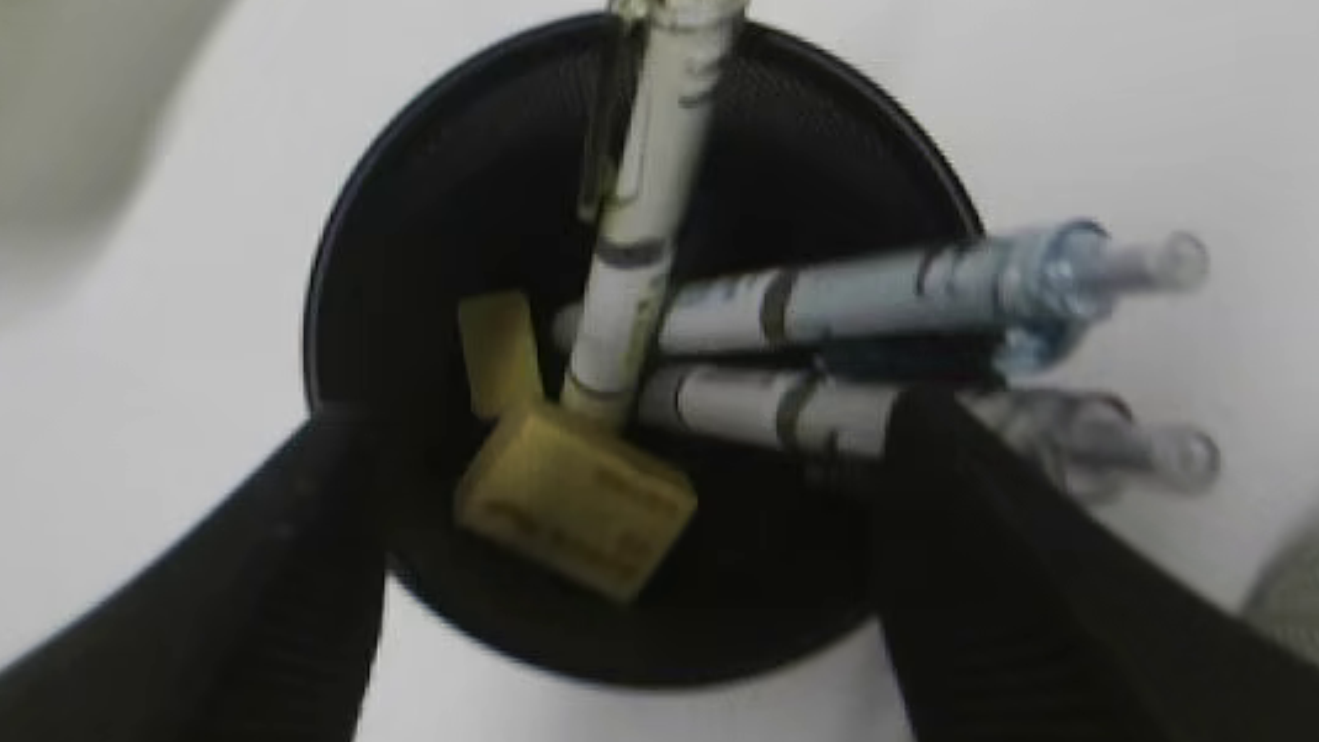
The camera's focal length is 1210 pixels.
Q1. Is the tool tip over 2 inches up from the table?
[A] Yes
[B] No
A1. A

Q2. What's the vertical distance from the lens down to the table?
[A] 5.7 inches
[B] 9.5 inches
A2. B

